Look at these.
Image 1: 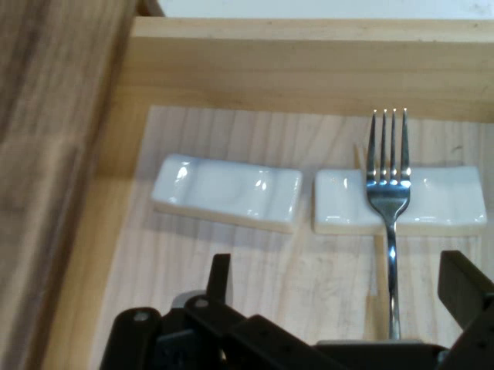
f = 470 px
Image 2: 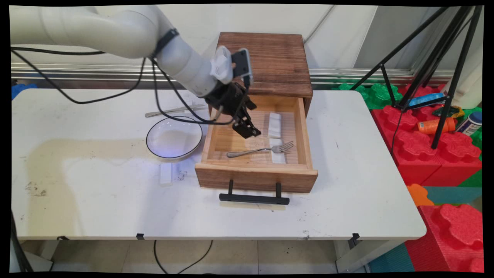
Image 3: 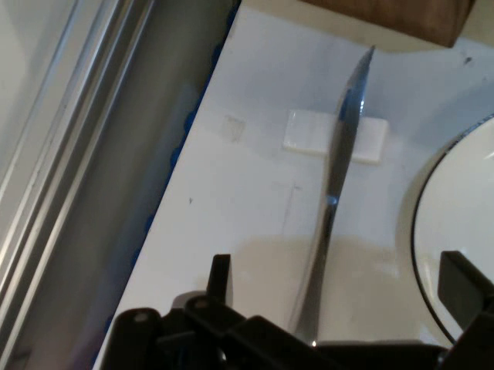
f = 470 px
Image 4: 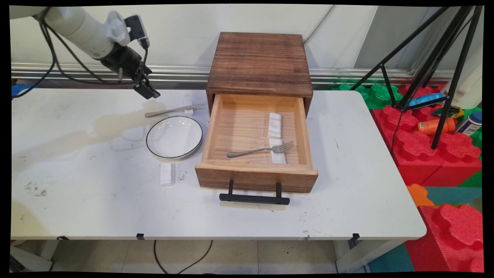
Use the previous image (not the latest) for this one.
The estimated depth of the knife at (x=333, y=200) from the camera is 353 mm.
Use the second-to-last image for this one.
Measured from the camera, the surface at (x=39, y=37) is 479 mm away.
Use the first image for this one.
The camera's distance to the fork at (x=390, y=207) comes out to 297 mm.
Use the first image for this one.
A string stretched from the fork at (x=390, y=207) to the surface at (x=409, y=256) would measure 38 mm.
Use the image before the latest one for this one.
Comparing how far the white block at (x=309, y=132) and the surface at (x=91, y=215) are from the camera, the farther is the surface at (x=91, y=215).
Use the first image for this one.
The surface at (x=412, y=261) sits 306 mm from the camera.
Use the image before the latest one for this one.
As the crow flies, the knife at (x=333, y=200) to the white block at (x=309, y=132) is 54 mm.
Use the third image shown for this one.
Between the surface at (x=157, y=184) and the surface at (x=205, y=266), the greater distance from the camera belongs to the surface at (x=157, y=184).
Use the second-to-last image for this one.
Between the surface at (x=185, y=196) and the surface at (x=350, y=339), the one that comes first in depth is the surface at (x=350, y=339).
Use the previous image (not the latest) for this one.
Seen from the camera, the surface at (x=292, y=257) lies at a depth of 358 mm.
